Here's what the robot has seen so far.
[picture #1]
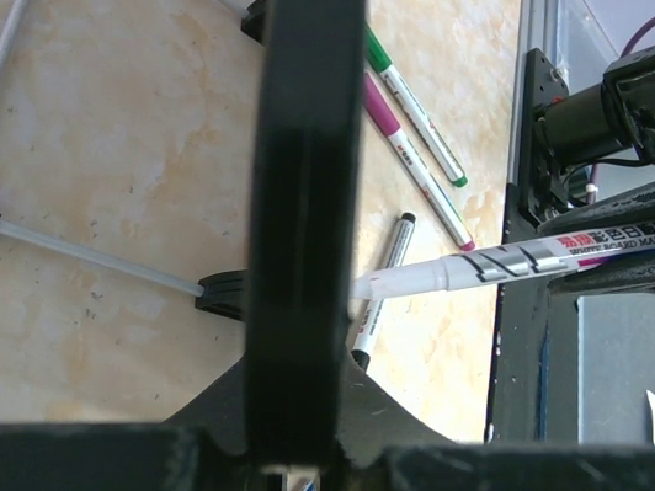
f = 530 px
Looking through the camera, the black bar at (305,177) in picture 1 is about 5.2 cm away.
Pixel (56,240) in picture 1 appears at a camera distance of 18.7 cm.
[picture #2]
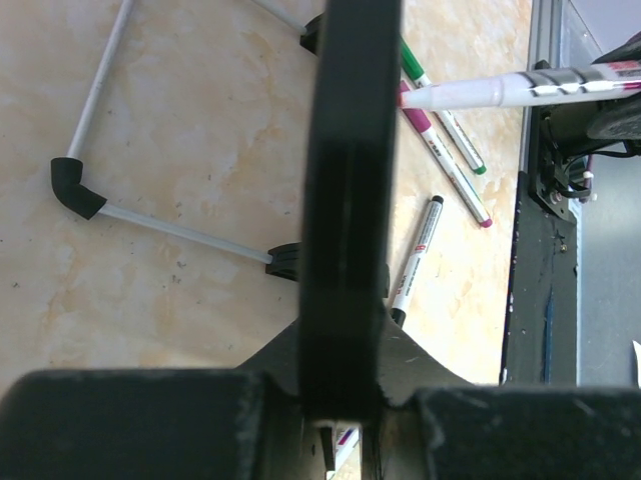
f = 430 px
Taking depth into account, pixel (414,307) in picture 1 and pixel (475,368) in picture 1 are 7.1 cm apart.
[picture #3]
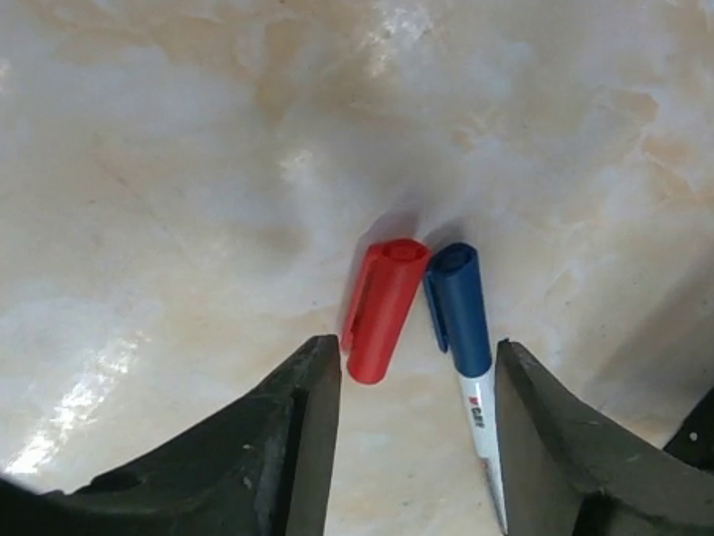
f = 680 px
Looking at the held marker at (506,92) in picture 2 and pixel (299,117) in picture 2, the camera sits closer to the held marker at (506,92) in picture 2.
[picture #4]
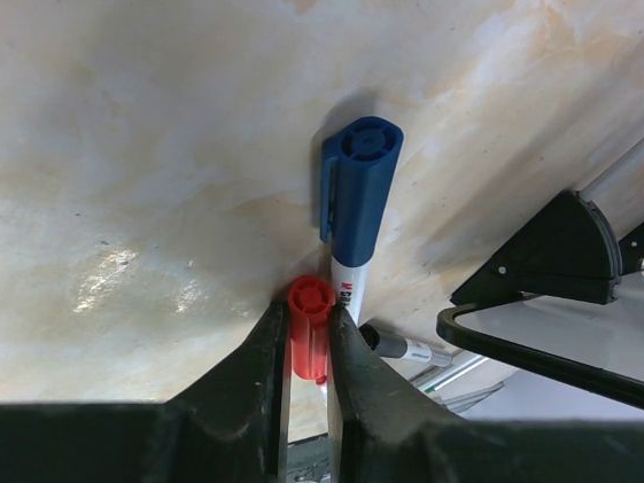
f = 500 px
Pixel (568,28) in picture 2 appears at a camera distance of 60.6 cm.
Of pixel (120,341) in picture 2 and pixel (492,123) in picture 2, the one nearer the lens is pixel (120,341) in picture 2.
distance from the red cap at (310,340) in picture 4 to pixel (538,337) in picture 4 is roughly 6.8 cm
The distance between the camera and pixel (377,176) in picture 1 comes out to 33.1 cm.
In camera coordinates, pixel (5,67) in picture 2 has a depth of 17.5 cm.
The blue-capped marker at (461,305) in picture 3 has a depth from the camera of 17.0 cm.
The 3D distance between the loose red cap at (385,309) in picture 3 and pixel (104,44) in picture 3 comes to 8.3 cm.
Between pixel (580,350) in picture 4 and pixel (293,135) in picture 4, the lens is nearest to pixel (293,135) in picture 4.
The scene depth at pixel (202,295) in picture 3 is 16.4 cm.
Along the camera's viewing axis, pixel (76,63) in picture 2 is 19.1 cm out.
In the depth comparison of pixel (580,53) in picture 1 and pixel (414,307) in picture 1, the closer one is pixel (414,307) in picture 1.
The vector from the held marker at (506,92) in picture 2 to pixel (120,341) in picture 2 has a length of 16.9 cm.
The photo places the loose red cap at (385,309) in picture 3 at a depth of 16.6 cm.
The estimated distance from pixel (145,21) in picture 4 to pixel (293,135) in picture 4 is 3.5 cm.
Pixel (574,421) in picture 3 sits 9.3 cm from the camera.
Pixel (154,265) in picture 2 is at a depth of 19.4 cm.
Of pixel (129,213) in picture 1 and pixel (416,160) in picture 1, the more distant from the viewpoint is pixel (416,160) in picture 1.
